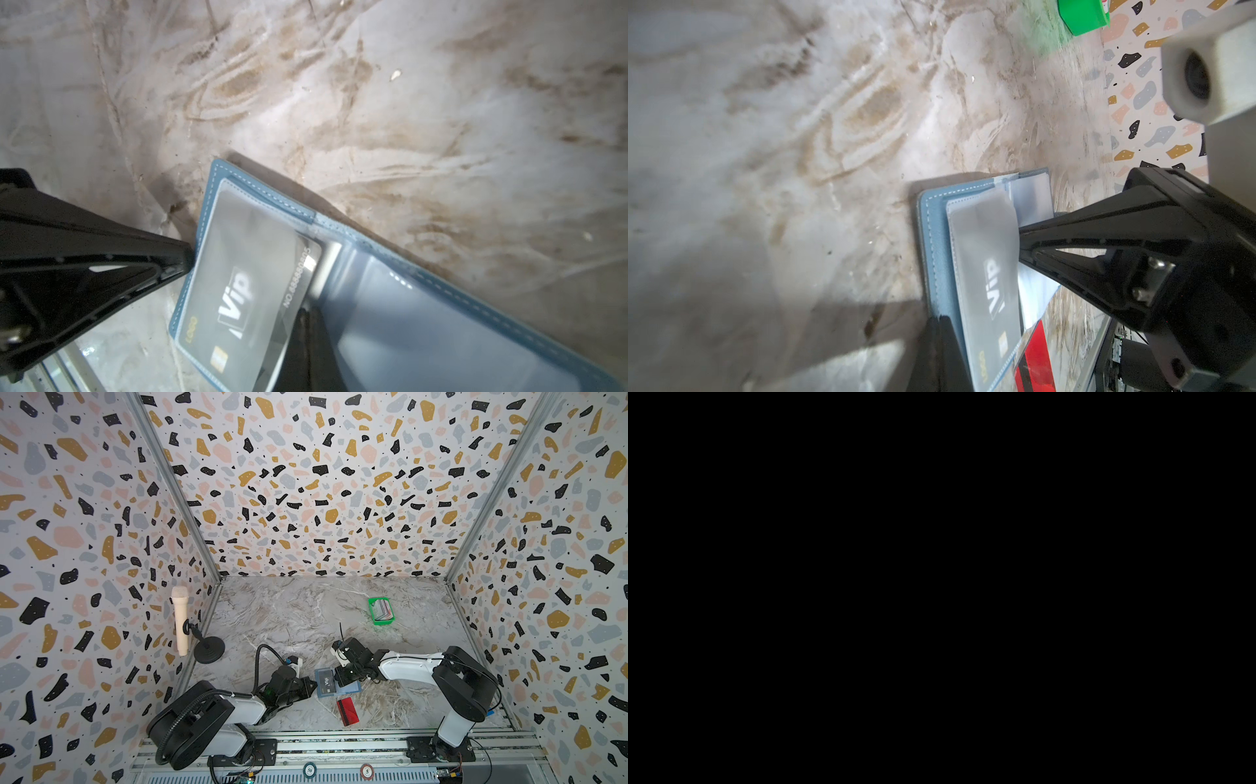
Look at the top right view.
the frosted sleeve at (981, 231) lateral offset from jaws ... right: 22 mm
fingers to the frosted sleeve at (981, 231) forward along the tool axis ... 32 mm
